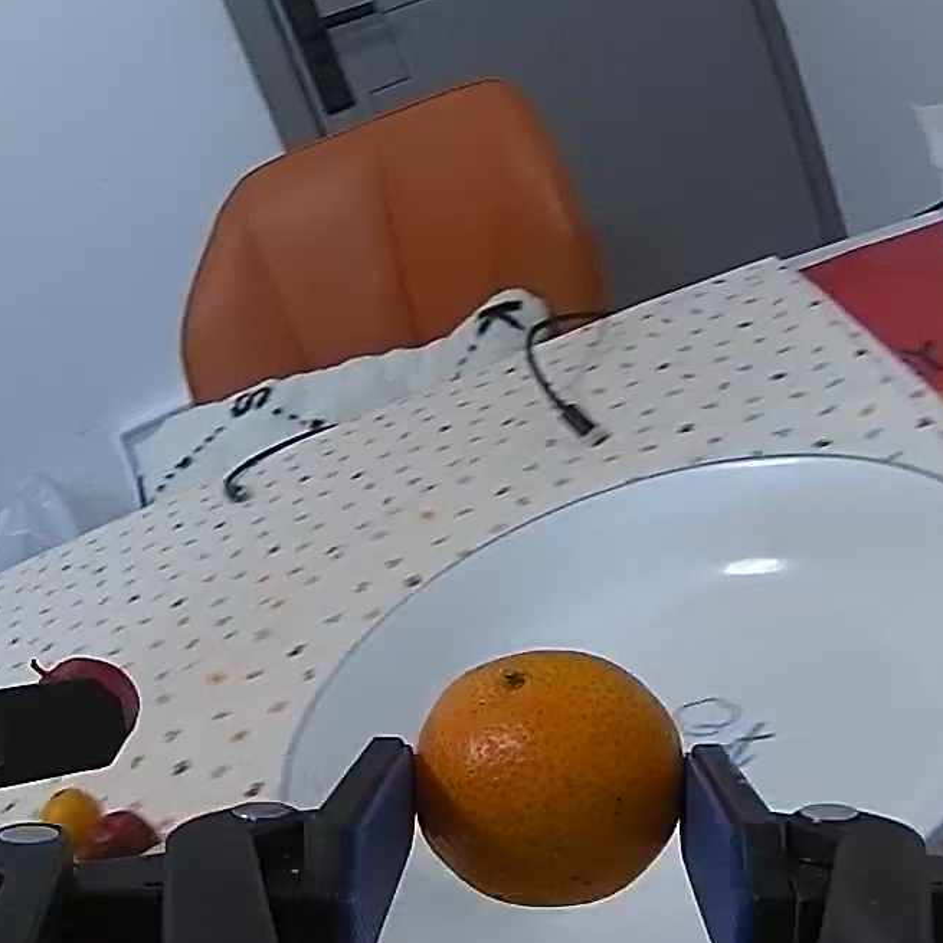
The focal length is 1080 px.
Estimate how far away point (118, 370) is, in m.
1.824
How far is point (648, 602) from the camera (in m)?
0.343
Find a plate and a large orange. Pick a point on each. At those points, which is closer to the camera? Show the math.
Plate: at (838, 619), depth ≈ 30.0 cm
Large orange: at (550, 762), depth ≈ 12.7 cm
Comparison: 12.7 < 30.0
Closer: large orange
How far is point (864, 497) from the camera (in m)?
0.312
